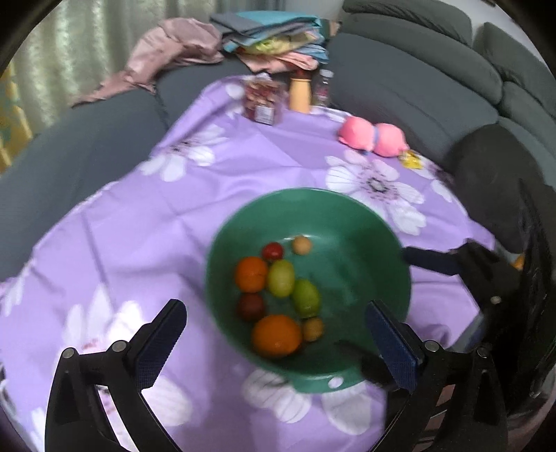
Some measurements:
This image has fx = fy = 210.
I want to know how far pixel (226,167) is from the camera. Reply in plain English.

The camera sees pixel (226,167) at a depth of 37.3 cm.

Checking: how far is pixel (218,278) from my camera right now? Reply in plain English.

Pixel (218,278) lies at roughly 20.3 cm from the camera.

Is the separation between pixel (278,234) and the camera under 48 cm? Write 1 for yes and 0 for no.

1

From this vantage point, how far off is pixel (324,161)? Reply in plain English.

From the viewpoint of this photo, pixel (324,161) is 42.6 cm away.

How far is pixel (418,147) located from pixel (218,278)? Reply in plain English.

Measured in 3D, the distance from pixel (418,147) to pixel (218,278) is 63.6 cm.

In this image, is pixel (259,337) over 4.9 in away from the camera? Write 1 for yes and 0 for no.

1

